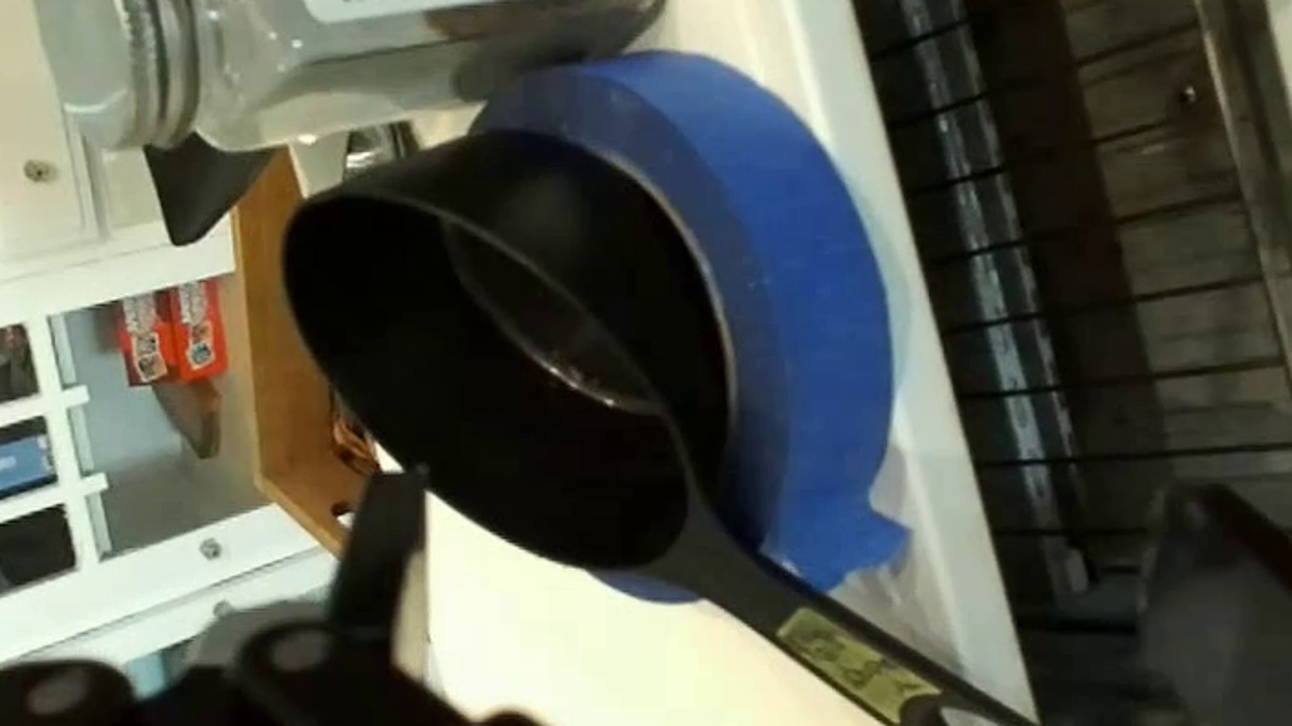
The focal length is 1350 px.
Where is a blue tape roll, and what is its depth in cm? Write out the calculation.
Location: (660, 110)
Endpoints: (599, 62), (906, 538)
Size in pixels = √((906 − 599)² + (538 − 62)²) = 566 px
Actual size ≈ 10.2 cm
Distance from the camera = focal length × actual size ÷ size in pixels = 1350 × 10.2 ÷ 566 = 24.3 cm
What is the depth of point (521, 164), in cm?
23.9
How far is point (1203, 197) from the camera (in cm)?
33.7
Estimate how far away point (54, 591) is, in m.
1.927
